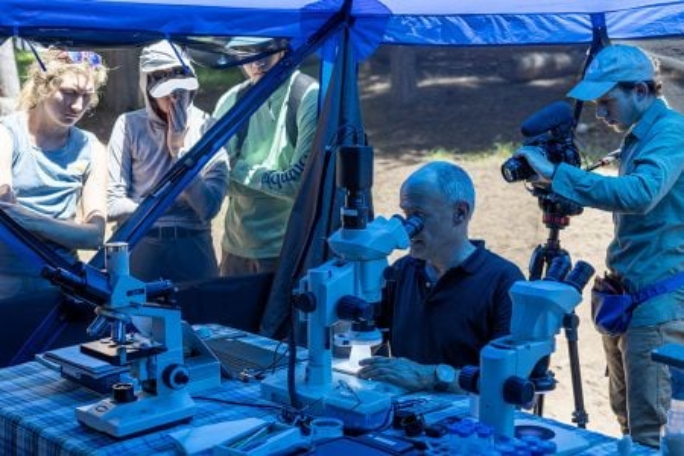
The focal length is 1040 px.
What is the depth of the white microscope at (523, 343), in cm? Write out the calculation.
Edges: (581, 261), (482, 424)
Real size ≈ 40.2 cm
Size in pixels = √((581 - 482)² + (424 - 261)²) = 191 px
Distance from the camera = focal length · real size / size in pixels = 1040 · 40.2 / 191 = 218.9 cm
